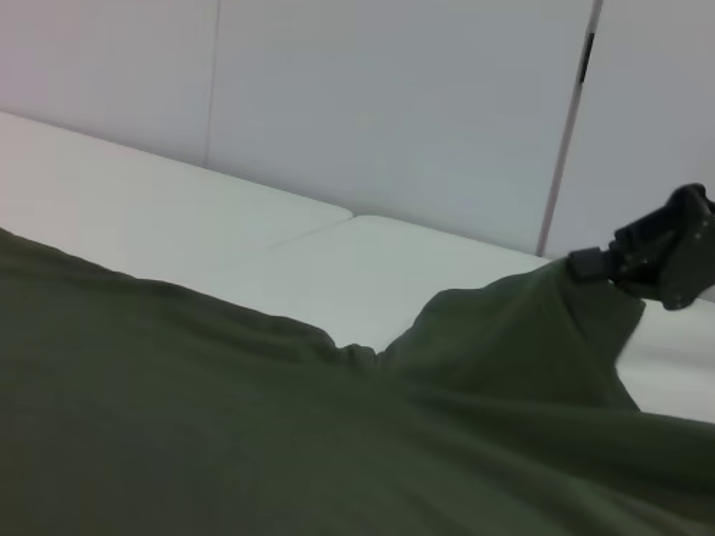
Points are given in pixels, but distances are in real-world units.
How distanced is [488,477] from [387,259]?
0.34 metres

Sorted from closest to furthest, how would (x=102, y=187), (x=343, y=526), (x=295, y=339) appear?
1. (x=343, y=526)
2. (x=295, y=339)
3. (x=102, y=187)

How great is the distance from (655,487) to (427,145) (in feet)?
1.58

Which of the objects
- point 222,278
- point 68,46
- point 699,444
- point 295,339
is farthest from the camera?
point 68,46

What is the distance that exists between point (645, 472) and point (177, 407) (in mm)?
232

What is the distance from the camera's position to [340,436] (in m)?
0.43

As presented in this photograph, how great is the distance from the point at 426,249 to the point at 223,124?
284 millimetres

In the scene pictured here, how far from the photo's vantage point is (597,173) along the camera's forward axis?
2.590ft

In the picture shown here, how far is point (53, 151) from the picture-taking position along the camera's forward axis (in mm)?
905

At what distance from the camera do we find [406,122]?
847mm

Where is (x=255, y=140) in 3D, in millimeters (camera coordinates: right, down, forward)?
(-107, -134, 918)

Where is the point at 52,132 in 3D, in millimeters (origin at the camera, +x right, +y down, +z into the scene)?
(-340, -151, 981)

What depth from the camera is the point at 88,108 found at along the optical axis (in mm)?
991

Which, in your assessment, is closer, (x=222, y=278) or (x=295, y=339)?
(x=295, y=339)

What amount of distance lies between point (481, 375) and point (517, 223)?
1.173 ft

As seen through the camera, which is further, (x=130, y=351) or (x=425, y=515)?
(x=130, y=351)

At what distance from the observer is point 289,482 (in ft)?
1.26

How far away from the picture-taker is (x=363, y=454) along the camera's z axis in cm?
41.7

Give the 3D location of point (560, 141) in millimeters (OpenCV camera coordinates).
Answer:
(182, -114, 795)

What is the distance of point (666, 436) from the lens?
1.429 ft

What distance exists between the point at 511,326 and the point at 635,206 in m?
0.33

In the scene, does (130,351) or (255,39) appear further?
(255,39)

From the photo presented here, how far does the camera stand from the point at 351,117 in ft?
2.85
